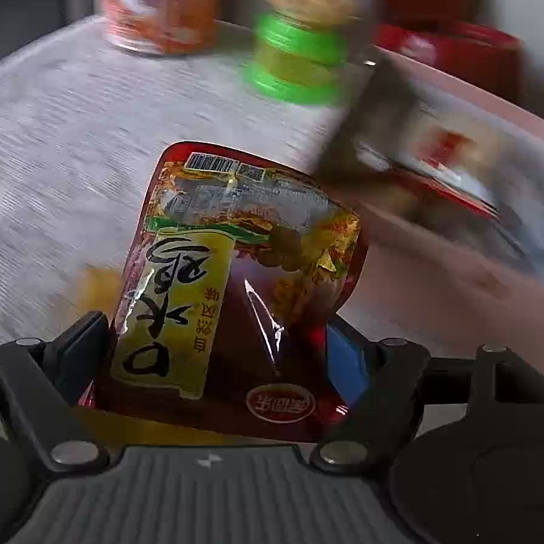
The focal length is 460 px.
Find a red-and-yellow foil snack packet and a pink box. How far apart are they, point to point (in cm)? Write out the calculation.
Red-and-yellow foil snack packet: pixel (242, 258), depth ≈ 12.6 cm
Pink box: pixel (452, 300), depth ≈ 22.4 cm
Gap in the image plane ≈ 13.2 cm
Depth gap = 22.4 − 12.6 = 9.8 cm
Straight-line distance = √(gap in the image plane² + depth gap²) = √(13.2² + 9.8²) = 16.4 cm
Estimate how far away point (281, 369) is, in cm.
11.6
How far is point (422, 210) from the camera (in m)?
0.261
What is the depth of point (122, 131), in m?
0.336
